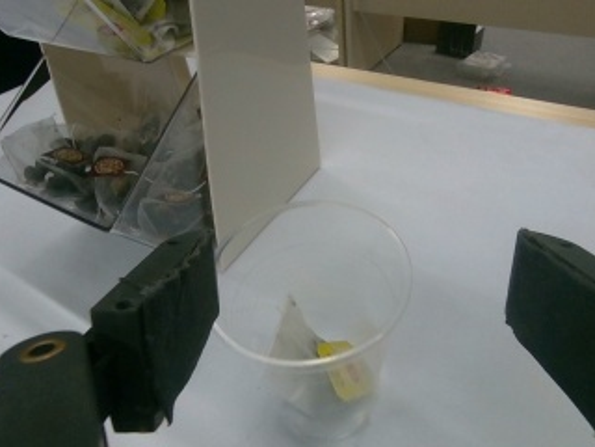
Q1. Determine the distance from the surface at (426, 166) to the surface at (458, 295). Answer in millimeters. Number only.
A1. 120

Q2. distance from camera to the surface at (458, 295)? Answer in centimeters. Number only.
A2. 22.9

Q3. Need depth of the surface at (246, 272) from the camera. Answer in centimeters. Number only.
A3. 16.0

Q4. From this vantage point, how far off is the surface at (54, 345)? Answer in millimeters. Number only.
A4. 65

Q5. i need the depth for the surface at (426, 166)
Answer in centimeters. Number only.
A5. 31.3

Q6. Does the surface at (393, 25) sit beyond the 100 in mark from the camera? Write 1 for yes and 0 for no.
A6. 0

